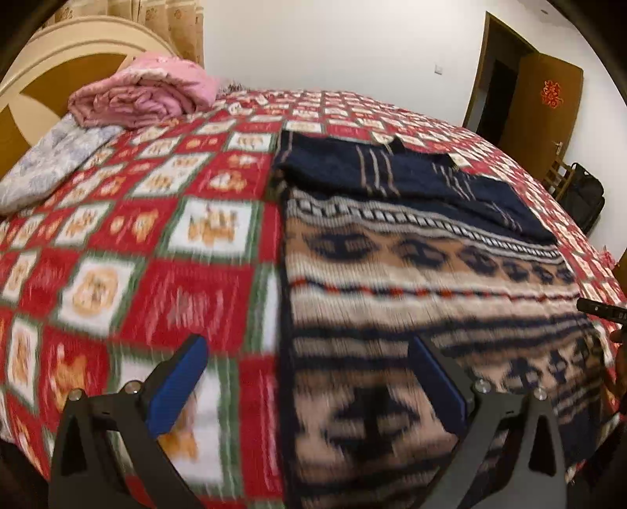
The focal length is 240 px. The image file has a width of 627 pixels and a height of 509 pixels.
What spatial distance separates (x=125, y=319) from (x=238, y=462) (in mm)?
123

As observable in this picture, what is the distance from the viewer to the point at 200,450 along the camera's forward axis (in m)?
0.094

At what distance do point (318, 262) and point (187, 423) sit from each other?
0.139 meters

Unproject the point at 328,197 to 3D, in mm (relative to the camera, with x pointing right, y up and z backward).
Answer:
(22, 70, -237)

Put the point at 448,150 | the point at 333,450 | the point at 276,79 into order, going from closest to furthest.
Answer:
the point at 333,450 < the point at 448,150 < the point at 276,79

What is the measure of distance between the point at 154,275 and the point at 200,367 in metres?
0.106

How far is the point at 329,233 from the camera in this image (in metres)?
0.199

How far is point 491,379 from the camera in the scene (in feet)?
0.396

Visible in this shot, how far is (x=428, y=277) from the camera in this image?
0.178m

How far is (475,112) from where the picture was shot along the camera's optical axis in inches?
108.09

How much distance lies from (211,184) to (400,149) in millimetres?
328

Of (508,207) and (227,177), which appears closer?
(227,177)

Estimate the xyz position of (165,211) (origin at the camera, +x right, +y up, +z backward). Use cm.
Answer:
(-15.0, 5.9, -21.8)

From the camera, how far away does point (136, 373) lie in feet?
0.372

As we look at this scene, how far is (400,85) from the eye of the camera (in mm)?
1559

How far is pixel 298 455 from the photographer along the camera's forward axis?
0.092 meters

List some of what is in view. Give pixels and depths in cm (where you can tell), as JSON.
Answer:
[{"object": "patterned sweater", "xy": [412, 298], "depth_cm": 16.1}, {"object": "wide bed", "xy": [165, 251], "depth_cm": 18.2}, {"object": "pale floral pillow", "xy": [47, 168]}, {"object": "rolled pink blanket", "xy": [145, 94], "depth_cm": 43.2}]
